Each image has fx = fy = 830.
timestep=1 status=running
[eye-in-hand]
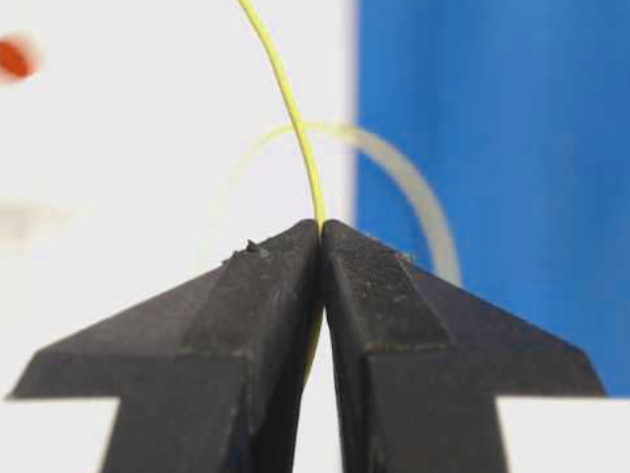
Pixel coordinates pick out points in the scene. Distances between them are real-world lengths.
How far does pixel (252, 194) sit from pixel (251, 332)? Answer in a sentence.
My estimate is 222 millimetres.
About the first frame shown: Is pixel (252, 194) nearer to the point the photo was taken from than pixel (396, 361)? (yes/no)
No.
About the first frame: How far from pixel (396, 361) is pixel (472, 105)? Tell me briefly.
About 250 millimetres, straight-line.
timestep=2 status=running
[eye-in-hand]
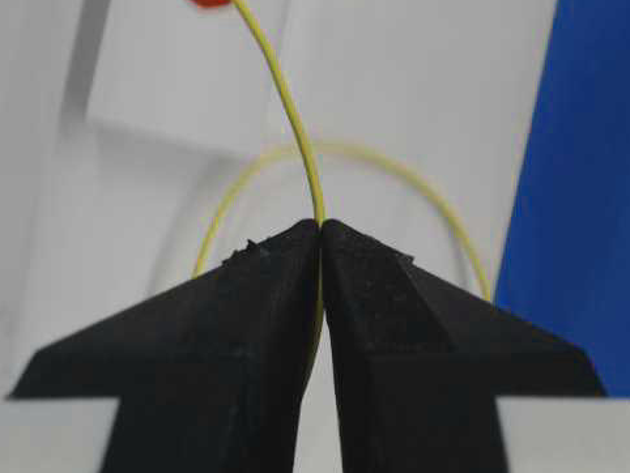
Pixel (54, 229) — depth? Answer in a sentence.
The depth is 276 millimetres.
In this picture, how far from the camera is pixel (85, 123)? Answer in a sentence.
It's roughly 275 millimetres from the lens.
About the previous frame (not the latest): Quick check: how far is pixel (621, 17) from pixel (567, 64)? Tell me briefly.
26 millimetres
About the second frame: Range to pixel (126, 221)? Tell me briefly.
Estimated at 278 millimetres.
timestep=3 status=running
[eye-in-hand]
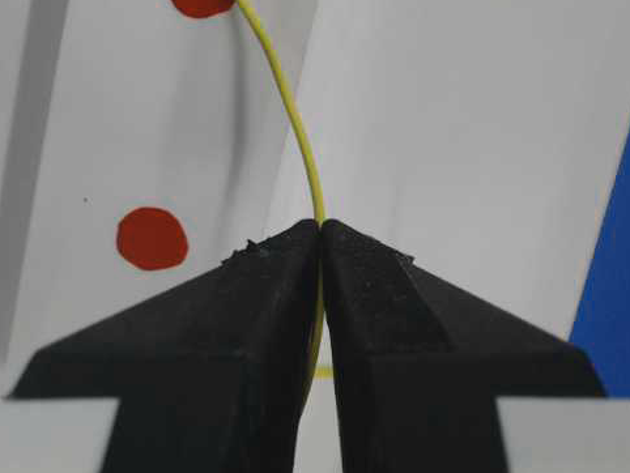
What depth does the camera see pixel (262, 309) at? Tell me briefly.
94 millimetres or so.
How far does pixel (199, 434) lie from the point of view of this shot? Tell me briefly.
67 millimetres from the camera.
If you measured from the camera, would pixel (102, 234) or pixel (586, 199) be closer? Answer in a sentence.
It's pixel (102, 234).
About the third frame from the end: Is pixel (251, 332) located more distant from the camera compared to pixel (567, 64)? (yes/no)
No.
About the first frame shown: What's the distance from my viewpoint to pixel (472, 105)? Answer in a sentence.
Its depth is about 314 millimetres.
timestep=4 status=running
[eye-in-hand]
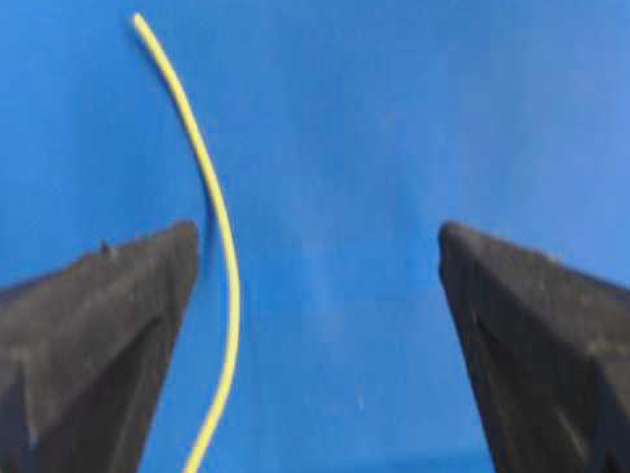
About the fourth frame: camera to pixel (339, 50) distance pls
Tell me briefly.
Estimated at 247 millimetres.
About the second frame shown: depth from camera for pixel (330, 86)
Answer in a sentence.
I'd say 287 millimetres.
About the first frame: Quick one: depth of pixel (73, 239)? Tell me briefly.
Somewhere near 293 millimetres.
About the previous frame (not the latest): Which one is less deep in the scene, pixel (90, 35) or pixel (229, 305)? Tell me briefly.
Closer: pixel (229, 305)
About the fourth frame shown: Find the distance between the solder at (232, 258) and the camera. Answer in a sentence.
The camera is 243 millimetres from the solder at (232, 258).
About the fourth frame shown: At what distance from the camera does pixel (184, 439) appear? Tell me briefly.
About 243 millimetres.
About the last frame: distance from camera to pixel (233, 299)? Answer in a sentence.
I'd estimate 244 millimetres.
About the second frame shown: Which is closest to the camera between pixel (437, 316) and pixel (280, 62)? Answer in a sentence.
Pixel (437, 316) sits closer.
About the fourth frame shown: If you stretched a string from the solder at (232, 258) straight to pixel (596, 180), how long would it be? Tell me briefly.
About 120 millimetres.
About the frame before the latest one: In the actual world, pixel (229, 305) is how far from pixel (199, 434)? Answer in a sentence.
My estimate is 29 millimetres.
